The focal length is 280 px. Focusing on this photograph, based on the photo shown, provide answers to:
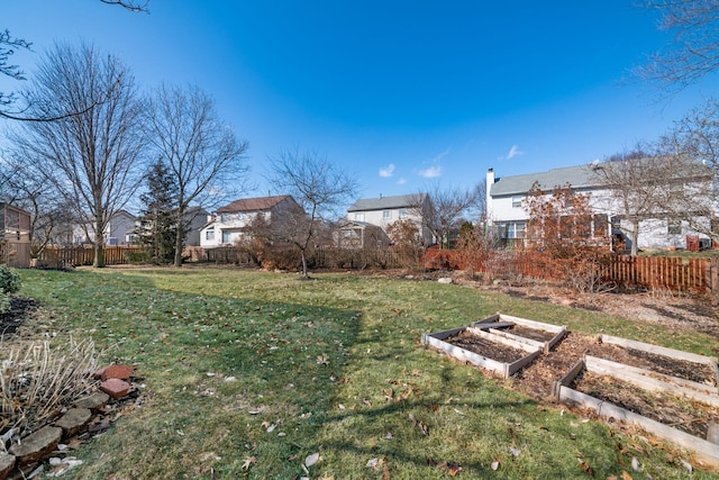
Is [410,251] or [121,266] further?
[121,266]

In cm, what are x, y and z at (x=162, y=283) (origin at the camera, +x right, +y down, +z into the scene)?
(-701, 156, 996)

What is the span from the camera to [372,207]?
1417 inches

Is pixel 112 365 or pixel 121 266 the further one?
pixel 121 266

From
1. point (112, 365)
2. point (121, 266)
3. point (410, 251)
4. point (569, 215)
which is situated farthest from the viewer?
point (121, 266)

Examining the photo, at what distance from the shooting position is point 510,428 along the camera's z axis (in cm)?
250

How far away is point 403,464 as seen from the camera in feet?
6.87

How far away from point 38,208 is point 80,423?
21441 mm

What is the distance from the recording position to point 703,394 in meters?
2.87

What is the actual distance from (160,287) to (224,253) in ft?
43.3

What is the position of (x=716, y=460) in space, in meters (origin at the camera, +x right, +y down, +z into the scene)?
(2.63, 1.63, 2.07)

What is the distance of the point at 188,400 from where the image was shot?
2883mm

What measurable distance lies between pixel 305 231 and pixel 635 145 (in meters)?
18.2

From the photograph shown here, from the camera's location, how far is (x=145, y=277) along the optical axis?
39.2 feet

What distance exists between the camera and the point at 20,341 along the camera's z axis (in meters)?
3.69

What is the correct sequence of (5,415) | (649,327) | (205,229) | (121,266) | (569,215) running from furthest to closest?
(205,229)
(121,266)
(569,215)
(649,327)
(5,415)

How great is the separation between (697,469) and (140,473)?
158 inches

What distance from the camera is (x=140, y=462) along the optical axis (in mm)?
2047

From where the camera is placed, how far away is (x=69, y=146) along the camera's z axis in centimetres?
1584

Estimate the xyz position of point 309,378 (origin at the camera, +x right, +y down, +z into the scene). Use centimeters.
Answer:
(-62, 172, 348)

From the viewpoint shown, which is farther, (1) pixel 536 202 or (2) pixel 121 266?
(2) pixel 121 266

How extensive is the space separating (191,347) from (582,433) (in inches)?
188

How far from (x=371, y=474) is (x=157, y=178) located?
26257 millimetres
